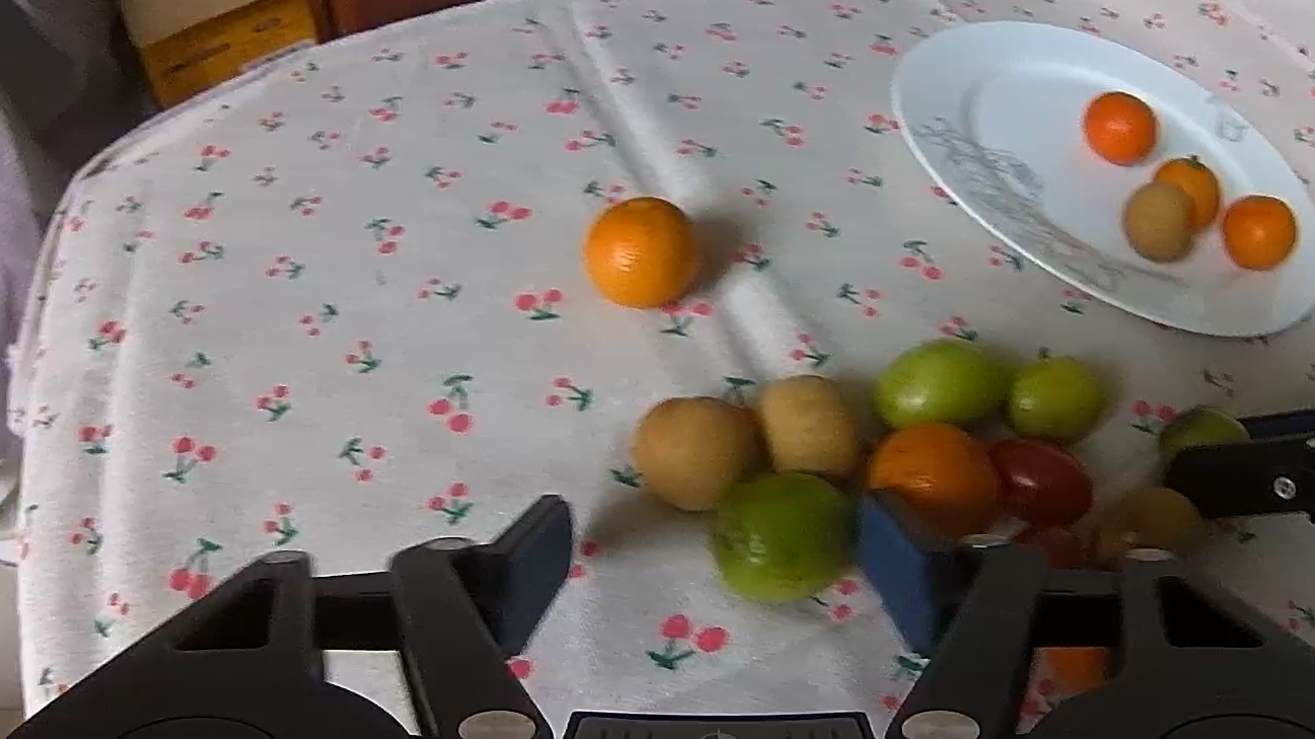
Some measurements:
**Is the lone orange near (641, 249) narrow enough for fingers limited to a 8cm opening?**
yes

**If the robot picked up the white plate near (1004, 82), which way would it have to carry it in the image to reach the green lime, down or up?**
down

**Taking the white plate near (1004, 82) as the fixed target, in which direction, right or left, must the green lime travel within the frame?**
right

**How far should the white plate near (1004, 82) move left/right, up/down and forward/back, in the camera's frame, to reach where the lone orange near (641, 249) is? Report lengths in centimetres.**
15.1 to the left, then 9.0 down, then 10.8 back

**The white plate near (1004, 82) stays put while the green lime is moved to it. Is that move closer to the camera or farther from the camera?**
farther

